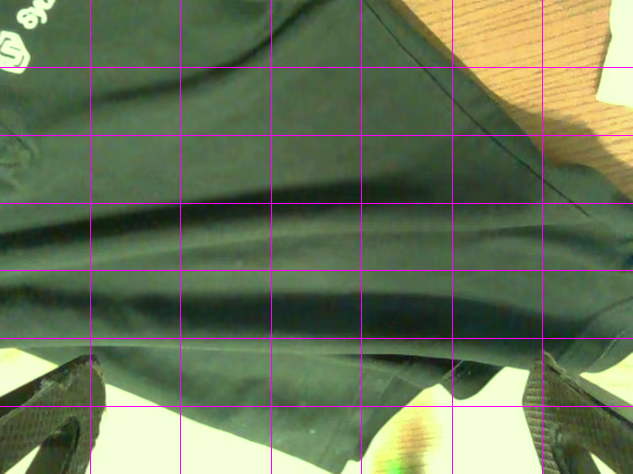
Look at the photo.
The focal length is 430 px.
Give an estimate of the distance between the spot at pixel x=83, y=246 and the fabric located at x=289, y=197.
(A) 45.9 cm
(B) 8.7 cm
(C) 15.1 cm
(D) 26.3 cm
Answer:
C
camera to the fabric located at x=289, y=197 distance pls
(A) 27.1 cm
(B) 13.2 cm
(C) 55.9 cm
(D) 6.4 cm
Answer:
A
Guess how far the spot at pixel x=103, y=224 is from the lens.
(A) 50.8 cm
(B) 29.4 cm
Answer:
B
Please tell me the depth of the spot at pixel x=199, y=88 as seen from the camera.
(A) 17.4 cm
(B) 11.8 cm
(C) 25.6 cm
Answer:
C
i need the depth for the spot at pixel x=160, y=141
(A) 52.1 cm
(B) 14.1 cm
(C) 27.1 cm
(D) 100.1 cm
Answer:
C
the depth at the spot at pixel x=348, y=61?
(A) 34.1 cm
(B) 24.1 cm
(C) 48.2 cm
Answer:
B
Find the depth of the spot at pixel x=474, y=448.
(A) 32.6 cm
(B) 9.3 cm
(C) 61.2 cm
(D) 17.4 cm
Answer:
A
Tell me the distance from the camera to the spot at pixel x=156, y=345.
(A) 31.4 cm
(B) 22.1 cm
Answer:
A
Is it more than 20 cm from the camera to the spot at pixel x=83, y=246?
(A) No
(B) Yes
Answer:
B
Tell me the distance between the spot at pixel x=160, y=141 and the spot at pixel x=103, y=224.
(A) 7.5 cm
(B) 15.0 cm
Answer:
A
